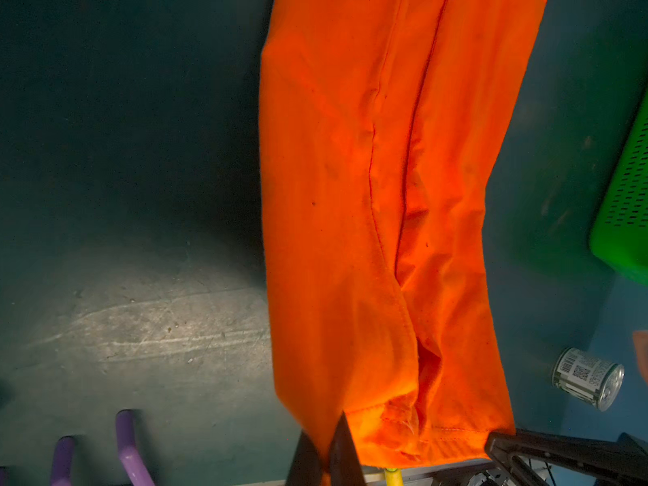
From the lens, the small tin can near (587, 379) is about 40 cm away.
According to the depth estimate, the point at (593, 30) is 31 cm from the camera.
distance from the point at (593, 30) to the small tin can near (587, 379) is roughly 44 cm
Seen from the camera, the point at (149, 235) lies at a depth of 16 cm.
